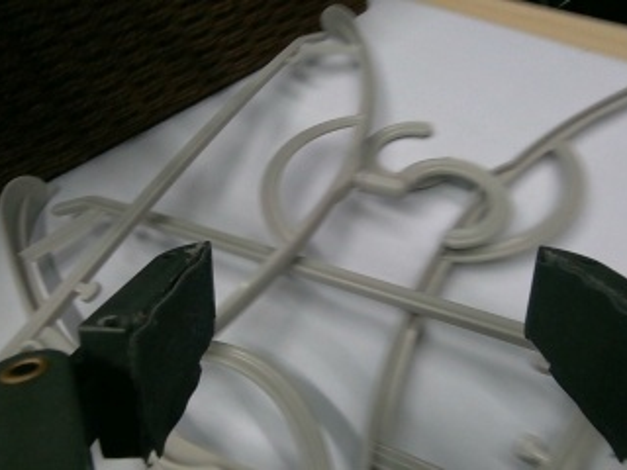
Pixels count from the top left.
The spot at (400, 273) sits twenty-two centimetres from the camera.
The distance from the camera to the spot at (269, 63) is thirty-eight centimetres.
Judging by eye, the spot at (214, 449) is eighteen centimetres from the camera.
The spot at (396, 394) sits eighteen centimetres from the camera.
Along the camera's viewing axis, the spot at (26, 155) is twenty-nine centimetres out.
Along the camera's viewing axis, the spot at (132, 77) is thirty-one centimetres out.
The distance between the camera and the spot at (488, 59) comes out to thirty-four centimetres.
